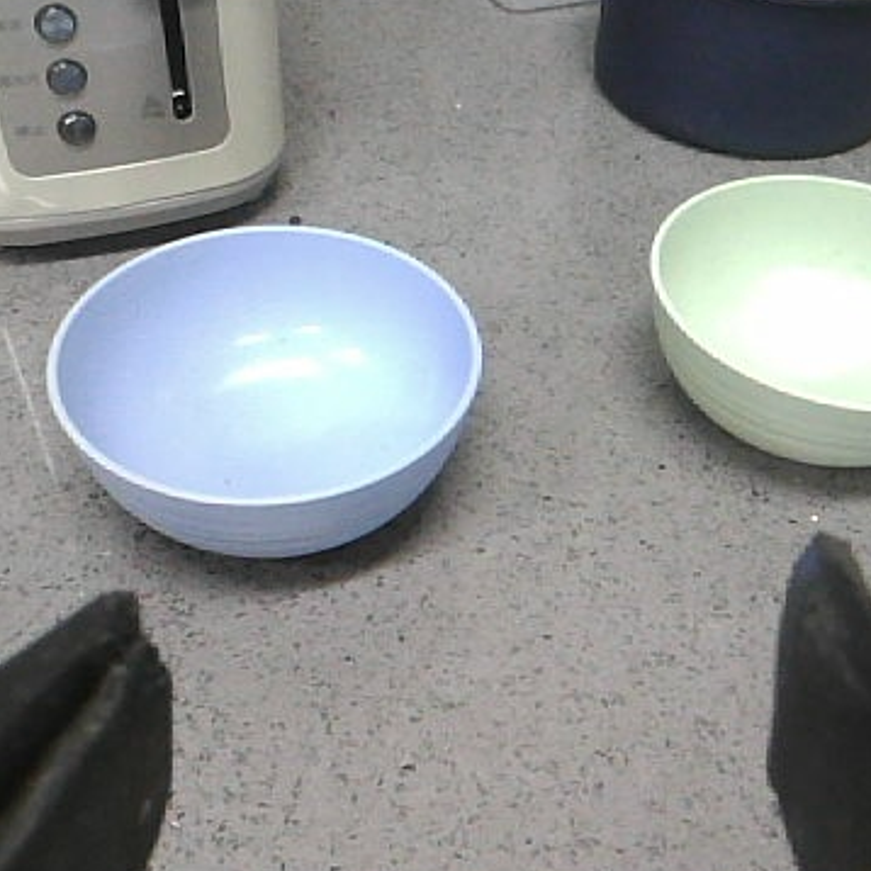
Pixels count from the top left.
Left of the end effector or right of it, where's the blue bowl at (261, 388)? left
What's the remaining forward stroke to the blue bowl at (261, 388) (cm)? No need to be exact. 31
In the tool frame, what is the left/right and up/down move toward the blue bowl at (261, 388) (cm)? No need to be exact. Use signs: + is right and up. [-8, -7]
